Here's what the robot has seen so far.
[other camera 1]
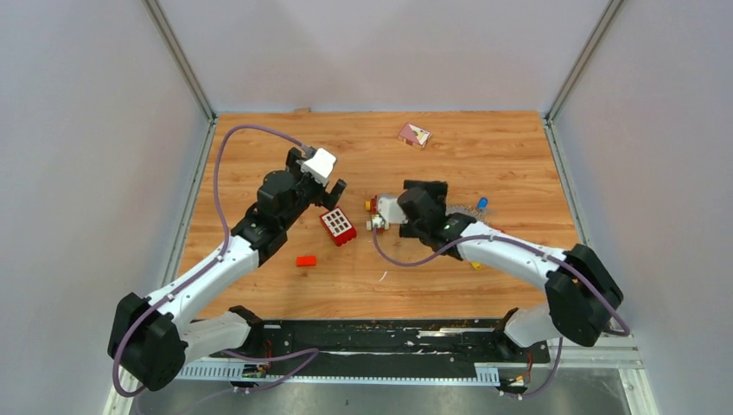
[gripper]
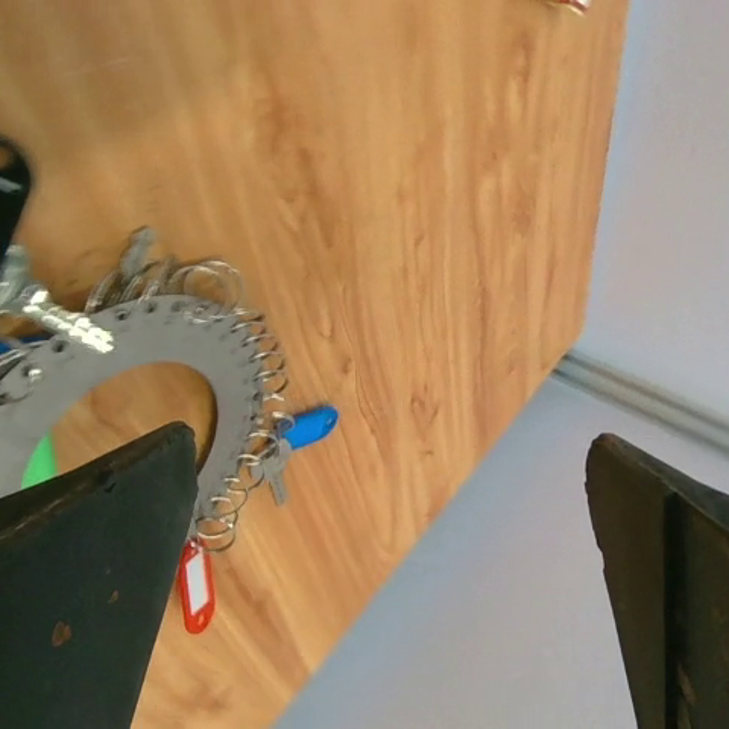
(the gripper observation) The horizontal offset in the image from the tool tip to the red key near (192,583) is 10 centimetres to the left.
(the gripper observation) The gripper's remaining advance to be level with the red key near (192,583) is 4 centimetres.
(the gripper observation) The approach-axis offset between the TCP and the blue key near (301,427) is 11 centimetres.
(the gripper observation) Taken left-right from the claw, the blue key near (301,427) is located 6 centimetres to the left.
